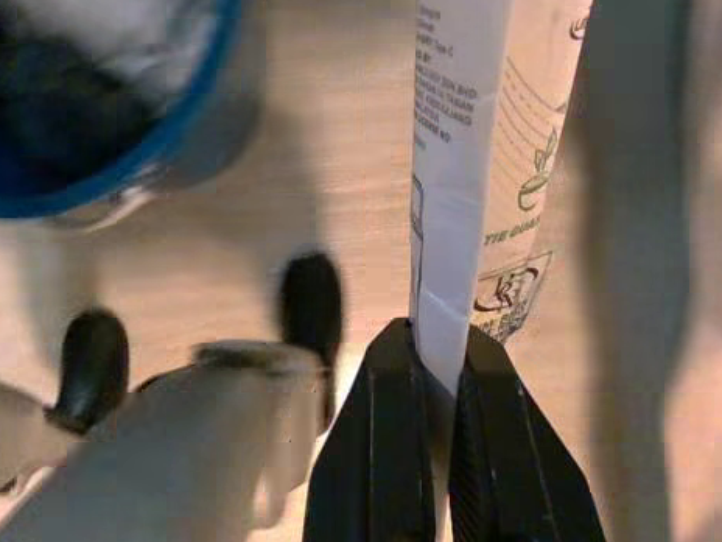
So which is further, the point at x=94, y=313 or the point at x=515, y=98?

The point at x=94, y=313.

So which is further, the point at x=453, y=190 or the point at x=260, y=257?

The point at x=260, y=257.

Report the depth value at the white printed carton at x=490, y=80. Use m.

0.069 m.

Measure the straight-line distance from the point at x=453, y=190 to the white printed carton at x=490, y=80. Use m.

0.014 m.

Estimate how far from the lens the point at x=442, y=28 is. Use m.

0.070 m.

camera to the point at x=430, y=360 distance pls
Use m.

0.087 m.

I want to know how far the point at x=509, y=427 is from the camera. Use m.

0.076 m.

